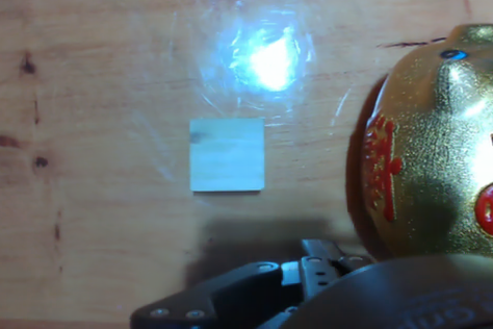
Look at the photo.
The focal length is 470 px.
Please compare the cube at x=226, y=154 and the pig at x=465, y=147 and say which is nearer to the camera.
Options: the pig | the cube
the pig

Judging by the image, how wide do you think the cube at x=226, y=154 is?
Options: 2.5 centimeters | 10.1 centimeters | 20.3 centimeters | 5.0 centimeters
5.0 centimeters

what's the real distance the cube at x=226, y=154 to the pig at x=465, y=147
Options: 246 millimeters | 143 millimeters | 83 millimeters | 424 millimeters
143 millimeters

